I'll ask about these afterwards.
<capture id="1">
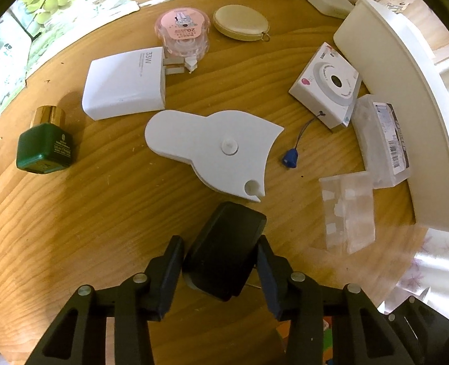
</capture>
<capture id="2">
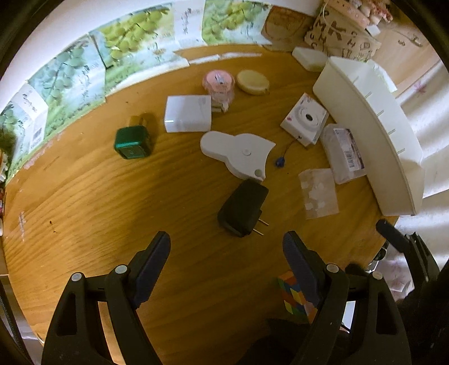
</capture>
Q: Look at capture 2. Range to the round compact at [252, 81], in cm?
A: 22.7 centimetres.
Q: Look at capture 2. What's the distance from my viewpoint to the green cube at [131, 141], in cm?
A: 15.7 centimetres.
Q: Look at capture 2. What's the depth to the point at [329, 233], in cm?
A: 20.4 centimetres.
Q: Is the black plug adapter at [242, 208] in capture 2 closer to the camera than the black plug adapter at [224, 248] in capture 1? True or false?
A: False.
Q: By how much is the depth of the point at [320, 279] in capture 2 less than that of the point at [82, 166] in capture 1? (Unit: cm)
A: 5.0 centimetres.
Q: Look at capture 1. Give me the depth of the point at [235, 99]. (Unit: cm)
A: 13.7 centimetres.
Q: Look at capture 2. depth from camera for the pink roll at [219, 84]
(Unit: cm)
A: 21.4 centimetres.
